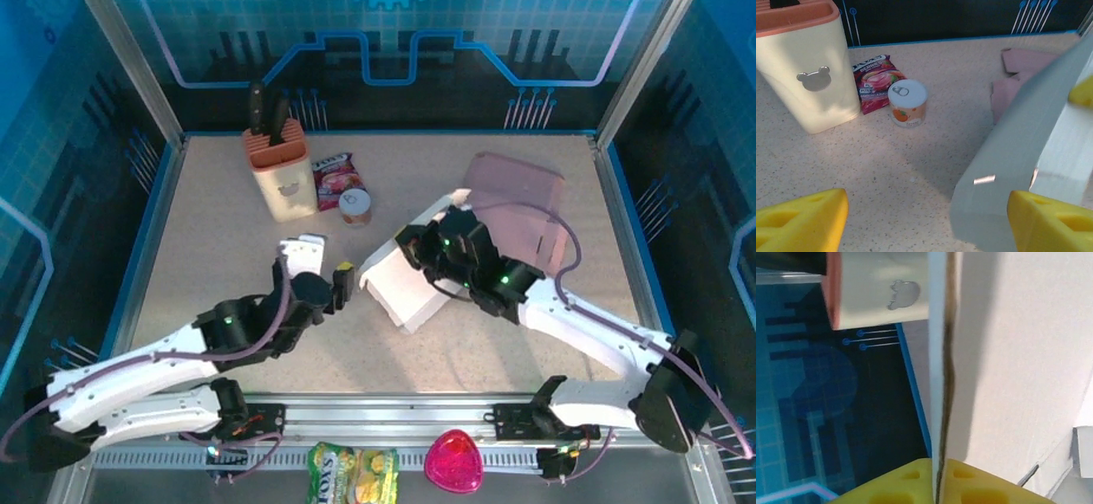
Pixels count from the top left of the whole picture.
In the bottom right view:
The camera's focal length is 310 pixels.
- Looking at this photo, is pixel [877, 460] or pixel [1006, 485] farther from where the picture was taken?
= pixel [877, 460]
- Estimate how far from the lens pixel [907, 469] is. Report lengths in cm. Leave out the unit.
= 8.6
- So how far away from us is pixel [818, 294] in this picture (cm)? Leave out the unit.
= 77.1
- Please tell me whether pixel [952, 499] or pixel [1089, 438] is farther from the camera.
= pixel [1089, 438]
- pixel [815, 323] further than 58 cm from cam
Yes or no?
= yes
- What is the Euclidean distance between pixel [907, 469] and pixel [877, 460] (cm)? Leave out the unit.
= 65.3
